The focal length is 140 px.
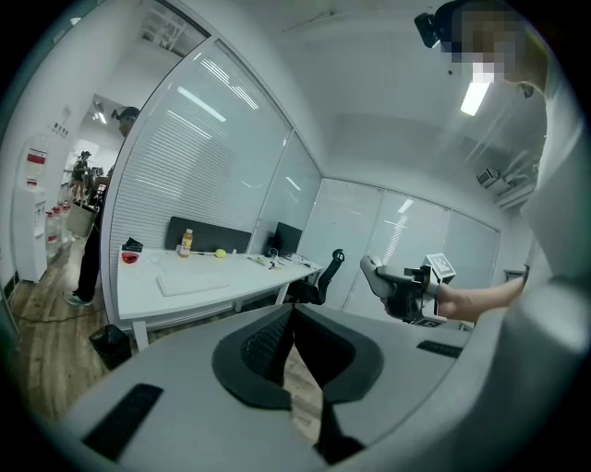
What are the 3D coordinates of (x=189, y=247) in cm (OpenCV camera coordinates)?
(-66.7, 7.0, 78.0)

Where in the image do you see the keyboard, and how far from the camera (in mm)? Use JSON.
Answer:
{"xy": [192, 281], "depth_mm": 582}

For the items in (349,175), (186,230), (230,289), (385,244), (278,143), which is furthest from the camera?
(349,175)

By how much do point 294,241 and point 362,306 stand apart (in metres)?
1.457

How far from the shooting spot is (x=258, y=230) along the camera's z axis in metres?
1.448

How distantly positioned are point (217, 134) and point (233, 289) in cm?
102.3

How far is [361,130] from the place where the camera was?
2.168 m

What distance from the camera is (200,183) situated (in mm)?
809

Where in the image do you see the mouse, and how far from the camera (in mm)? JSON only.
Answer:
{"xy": [371, 269], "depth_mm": 292}

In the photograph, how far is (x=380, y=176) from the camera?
6.468ft

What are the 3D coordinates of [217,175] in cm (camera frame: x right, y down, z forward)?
(-54.7, -44.4, 89.1)

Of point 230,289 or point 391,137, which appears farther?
point 391,137

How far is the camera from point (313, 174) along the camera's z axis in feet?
6.921

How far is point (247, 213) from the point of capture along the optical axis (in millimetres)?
1253

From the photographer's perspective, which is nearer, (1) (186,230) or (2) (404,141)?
(1) (186,230)

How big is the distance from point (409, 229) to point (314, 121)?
6.949 ft

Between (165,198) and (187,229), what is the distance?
0.247m

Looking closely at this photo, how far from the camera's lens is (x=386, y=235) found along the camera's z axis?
1.871 meters

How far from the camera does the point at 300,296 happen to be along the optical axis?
173.8 cm
